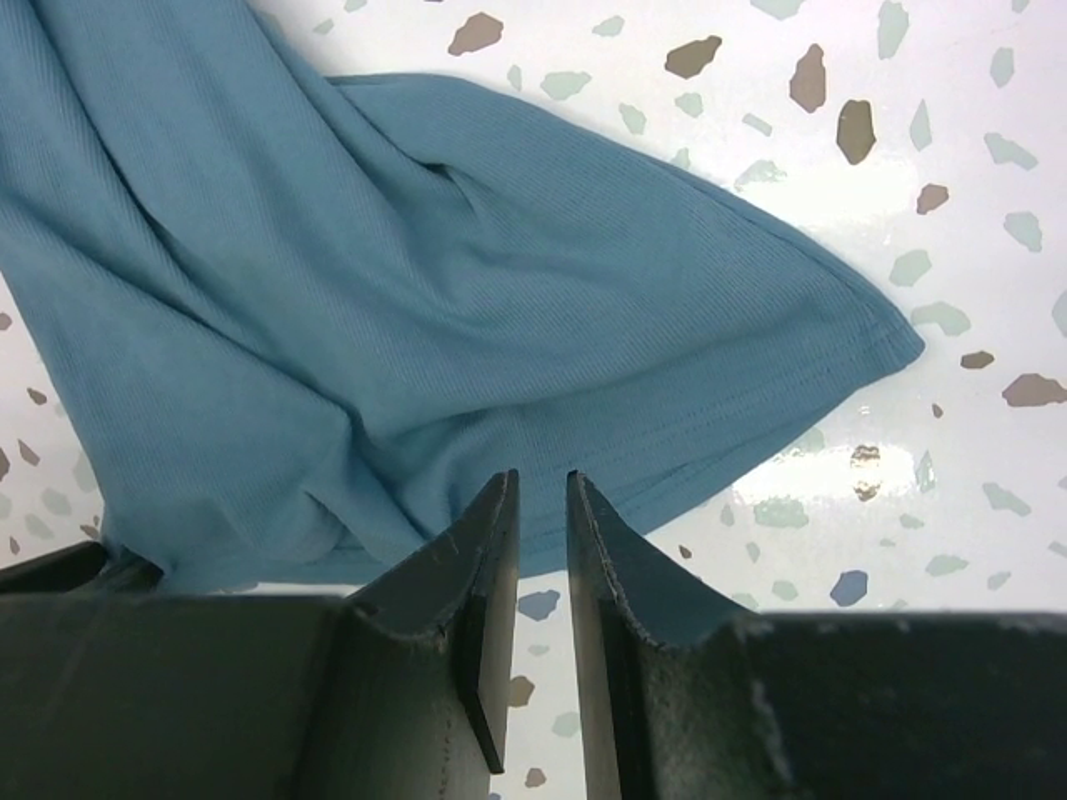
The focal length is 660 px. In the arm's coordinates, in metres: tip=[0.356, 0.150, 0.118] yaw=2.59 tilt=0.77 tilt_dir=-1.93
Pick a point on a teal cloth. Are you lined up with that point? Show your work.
Teal cloth: at (317, 300)
Going straight down, the gripper lands at: (592, 423)
Error right in the image ≈ -0.089 m
Error up in the image ≈ 0.045 m
Image right, in the arm's axes = (cos(yaw), sin(yaw)) = (cos(2.59), sin(2.59)) = (-0.852, 0.524)
Image up, in the arm's axes = (-sin(yaw), cos(yaw)) = (-0.524, -0.852)
Move = error right × image right + error up × image up = -0.089 × (-0.852, 0.524) + 0.045 × (-0.524, -0.852) = (0.052, -0.085) m
Target = tip + move = (0.356, 0.150) + (0.052, -0.085) = (0.408, 0.065) m
Length of the move = √(0.052² + (-0.085)²) = 0.100 m
Lined up (within 0.02 m)? 0.100 ≥ 0.02, so no
